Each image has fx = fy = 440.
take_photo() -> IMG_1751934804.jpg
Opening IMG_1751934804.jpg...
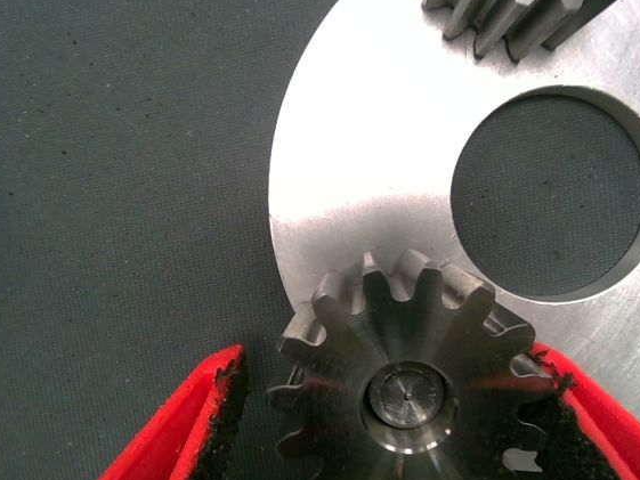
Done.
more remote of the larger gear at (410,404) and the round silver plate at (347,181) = round silver plate
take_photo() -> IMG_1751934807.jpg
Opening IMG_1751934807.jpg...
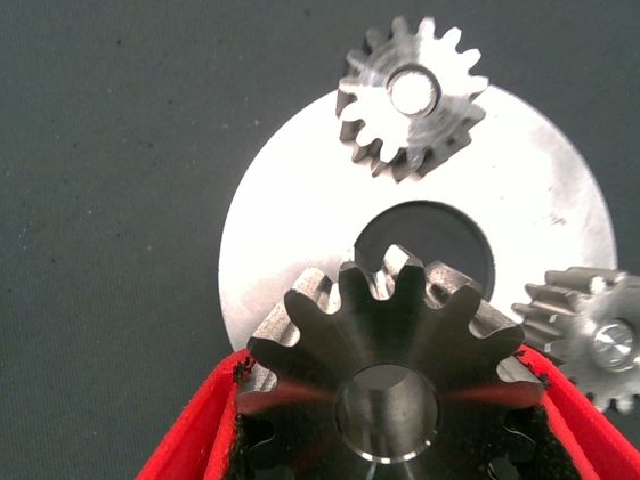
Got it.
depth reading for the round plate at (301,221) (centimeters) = 14.6
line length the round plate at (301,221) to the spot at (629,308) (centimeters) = 10.3
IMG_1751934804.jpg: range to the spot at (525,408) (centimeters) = 7.0
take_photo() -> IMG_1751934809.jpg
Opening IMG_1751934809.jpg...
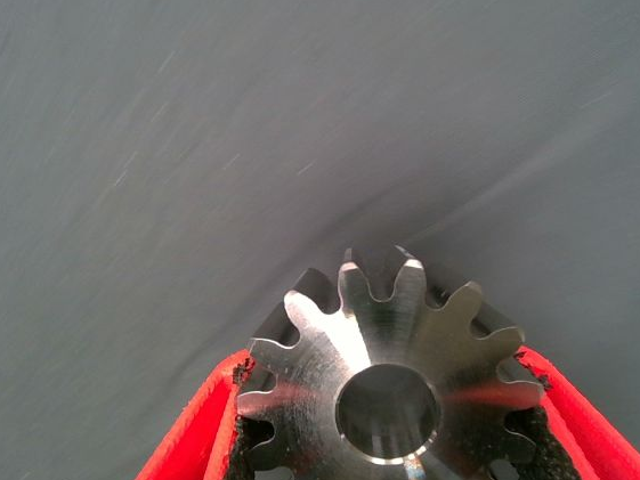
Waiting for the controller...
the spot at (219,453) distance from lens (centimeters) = 6.6
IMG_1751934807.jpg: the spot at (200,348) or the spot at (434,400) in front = spot at (434,400)
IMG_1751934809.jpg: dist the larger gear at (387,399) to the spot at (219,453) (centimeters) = 2.8
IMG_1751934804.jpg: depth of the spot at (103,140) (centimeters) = 11.4
